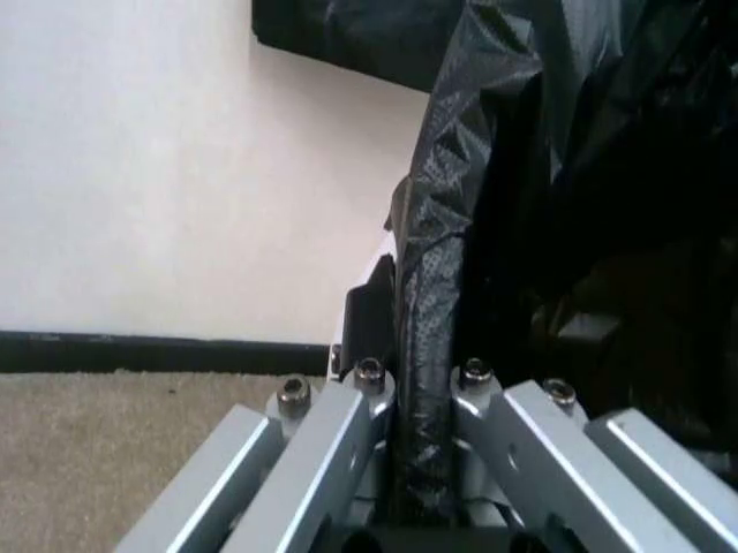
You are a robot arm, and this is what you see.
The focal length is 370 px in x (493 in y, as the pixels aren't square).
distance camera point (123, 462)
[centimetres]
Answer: The depth is 47.9 centimetres.
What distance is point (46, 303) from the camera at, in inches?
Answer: It's 19.2 inches away.
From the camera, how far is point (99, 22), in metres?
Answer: Looks like 0.373 metres.
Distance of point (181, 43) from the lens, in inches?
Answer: Maybe 15.7 inches.
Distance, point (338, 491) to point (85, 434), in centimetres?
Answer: About 56.5 centimetres apart.
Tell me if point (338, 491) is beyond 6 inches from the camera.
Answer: no
